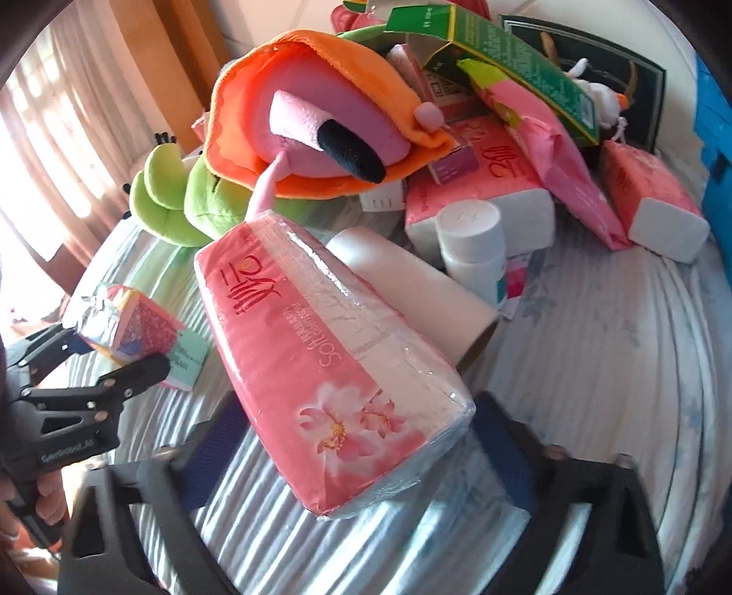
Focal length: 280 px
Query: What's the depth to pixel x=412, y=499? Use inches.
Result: Depth: 4.3 in.
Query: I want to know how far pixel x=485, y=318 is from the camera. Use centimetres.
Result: The camera is 10.7 cm from pixel x=485, y=318.
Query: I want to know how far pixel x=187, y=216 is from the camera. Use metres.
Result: I'd estimate 0.175 m.
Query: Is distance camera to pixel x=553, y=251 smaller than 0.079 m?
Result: no
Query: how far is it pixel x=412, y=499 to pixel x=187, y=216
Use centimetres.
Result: Straight line: 23.2 cm.
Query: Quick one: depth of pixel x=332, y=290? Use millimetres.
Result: About 84 mm from the camera.
